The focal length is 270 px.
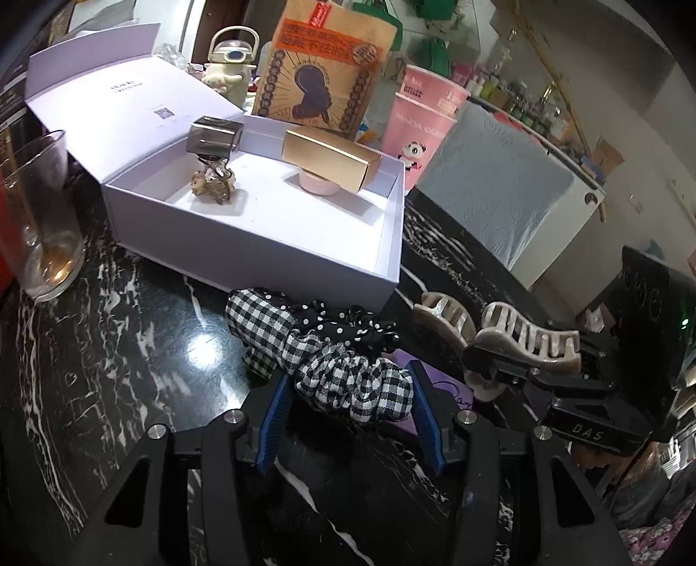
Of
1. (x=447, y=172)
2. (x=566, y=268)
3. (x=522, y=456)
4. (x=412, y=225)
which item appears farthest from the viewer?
(x=566, y=268)

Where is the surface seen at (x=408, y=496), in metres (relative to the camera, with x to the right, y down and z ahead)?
(0.035, 0.123, 0.117)

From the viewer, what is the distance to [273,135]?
30.0 centimetres

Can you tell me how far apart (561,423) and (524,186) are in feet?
2.79

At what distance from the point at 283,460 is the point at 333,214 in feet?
0.74

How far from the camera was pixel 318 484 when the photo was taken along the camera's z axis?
112 millimetres

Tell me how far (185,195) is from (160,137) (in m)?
0.07

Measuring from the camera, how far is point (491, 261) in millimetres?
331

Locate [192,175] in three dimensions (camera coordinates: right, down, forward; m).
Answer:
(-0.155, -0.110, 0.223)

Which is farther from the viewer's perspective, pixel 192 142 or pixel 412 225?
pixel 412 225

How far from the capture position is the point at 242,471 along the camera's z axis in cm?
5.8

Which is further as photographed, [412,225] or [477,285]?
[412,225]

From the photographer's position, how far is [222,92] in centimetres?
36.2

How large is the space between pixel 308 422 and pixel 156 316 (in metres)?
0.12

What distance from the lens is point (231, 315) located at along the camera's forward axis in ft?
0.37

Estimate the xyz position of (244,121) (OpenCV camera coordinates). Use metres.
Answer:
(-0.135, -0.213, 0.288)

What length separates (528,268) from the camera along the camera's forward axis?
1378 millimetres

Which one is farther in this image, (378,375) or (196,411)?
(196,411)

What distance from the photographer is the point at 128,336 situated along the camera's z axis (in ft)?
0.42

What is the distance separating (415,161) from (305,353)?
0.30 meters

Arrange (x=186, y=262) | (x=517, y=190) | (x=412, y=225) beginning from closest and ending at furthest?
(x=186, y=262), (x=412, y=225), (x=517, y=190)

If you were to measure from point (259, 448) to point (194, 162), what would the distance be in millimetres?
282

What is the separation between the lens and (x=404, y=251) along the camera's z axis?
27.1 centimetres
